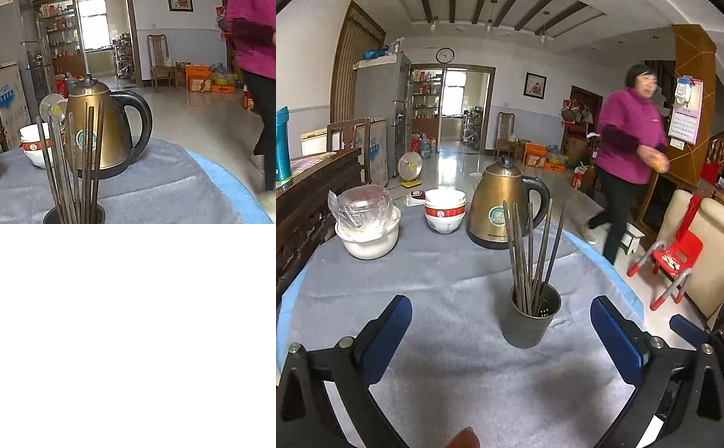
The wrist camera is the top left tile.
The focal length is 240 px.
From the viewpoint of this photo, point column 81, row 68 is 15 feet away.
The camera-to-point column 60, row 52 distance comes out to 15 feet.
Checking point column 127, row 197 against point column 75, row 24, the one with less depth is point column 127, row 197.
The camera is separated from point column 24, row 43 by 9 feet.
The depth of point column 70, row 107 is 2 feet.
